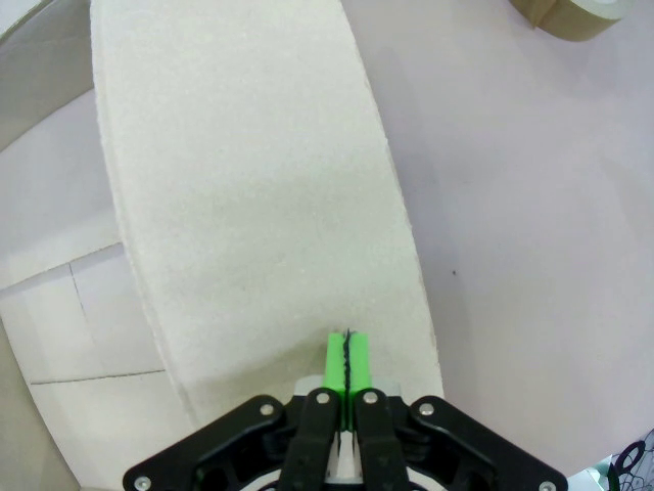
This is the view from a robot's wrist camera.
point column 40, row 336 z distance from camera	24.1 centimeters
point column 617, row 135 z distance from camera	21.1 centimeters
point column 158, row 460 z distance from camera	7.4 centimeters
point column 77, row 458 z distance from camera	25.6 centimeters
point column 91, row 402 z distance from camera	24.6 centimeters
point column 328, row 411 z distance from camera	9.4 centimeters
